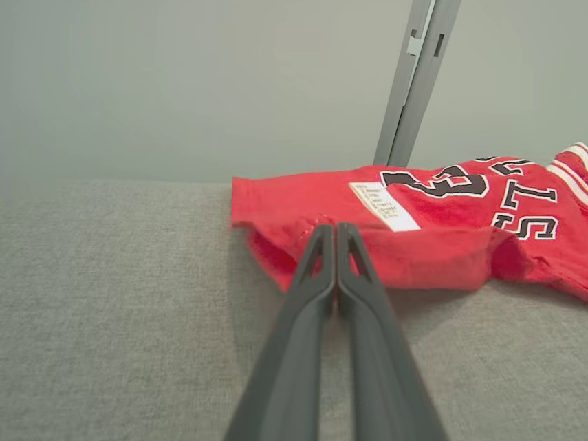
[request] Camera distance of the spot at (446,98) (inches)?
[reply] I'd estimate 22.7 inches.
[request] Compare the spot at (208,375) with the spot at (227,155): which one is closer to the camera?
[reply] The spot at (208,375).
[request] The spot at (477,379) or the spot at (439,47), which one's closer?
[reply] It's the spot at (477,379).
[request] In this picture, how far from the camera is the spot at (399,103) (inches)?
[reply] Depth: 22.7 inches.
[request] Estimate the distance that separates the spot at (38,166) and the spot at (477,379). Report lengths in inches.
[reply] The distance is about 26.4 inches.
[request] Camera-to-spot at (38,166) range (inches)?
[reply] The camera is 22.2 inches from the spot at (38,166).
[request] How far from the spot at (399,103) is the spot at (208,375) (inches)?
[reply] 21.7 inches or so.
